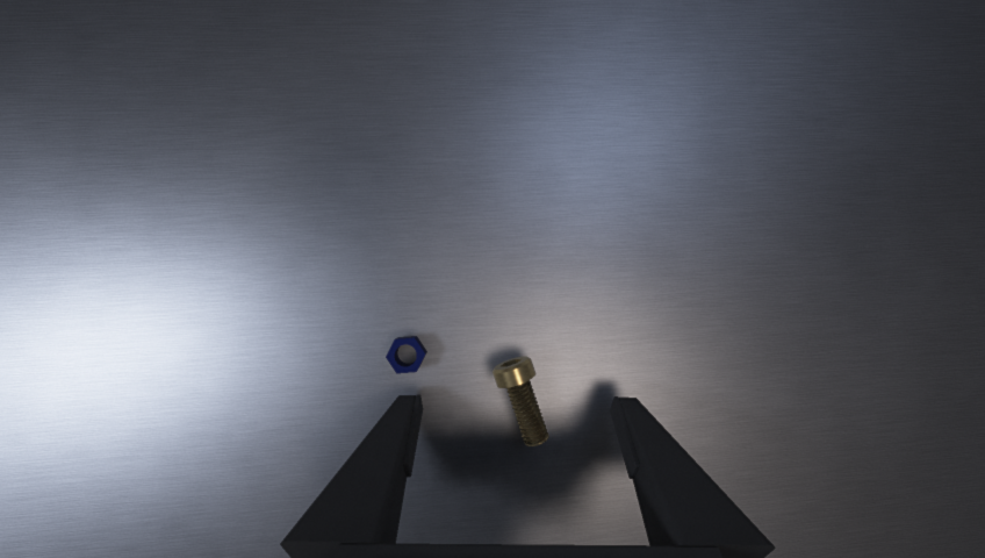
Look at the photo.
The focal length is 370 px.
the point at (26, 229) side relative to gripper (left/right)	Left
the nut side relative to gripper (left/right)	Left
the point at (919, 1) side relative to gripper (left/right)	Right
the bolt depth (from camera)	0.136 m
axial distance tip to the point at (26, 229)	0.036 m
the bolt left-right offset relative to the gripper	Right by 0.002 m
sideways move to the point at (537, 238)	Right by 0.009 m
